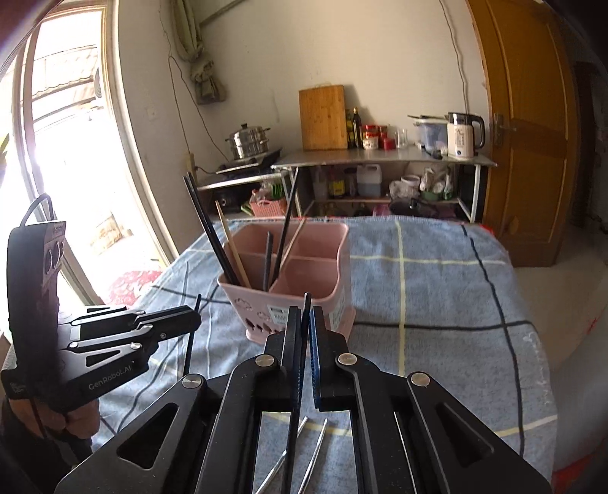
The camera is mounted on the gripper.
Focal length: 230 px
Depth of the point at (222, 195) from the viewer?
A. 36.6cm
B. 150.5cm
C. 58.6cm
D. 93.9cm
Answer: B
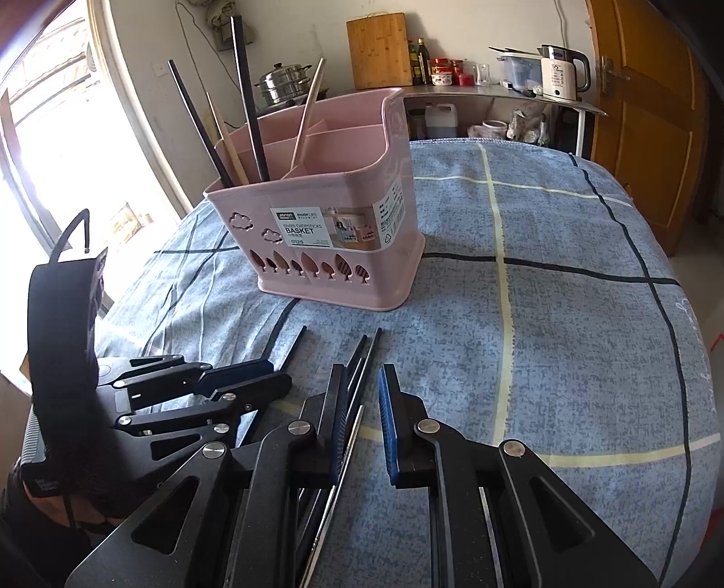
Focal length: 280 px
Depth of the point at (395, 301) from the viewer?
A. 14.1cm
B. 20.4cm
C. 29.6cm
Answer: B
